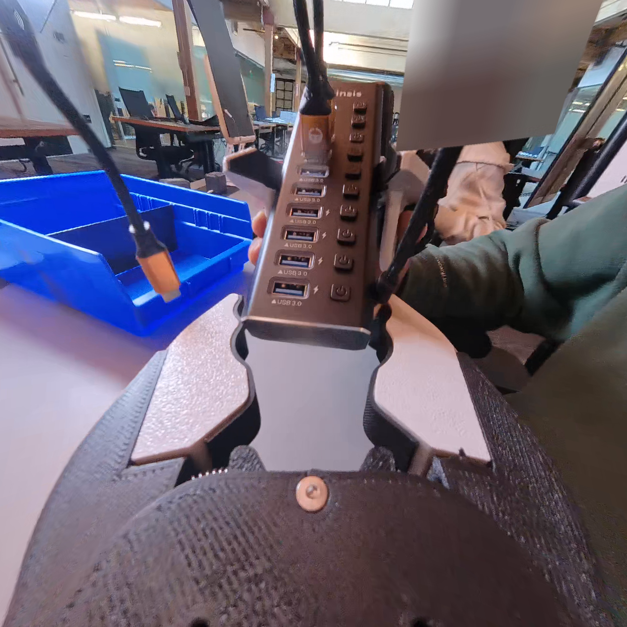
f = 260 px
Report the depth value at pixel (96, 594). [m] 0.038
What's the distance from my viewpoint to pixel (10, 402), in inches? 8.3
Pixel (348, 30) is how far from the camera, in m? 4.802
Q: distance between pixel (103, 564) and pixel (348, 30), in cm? 708.6
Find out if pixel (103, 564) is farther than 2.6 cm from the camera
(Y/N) Y
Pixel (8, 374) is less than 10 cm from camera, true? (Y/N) N
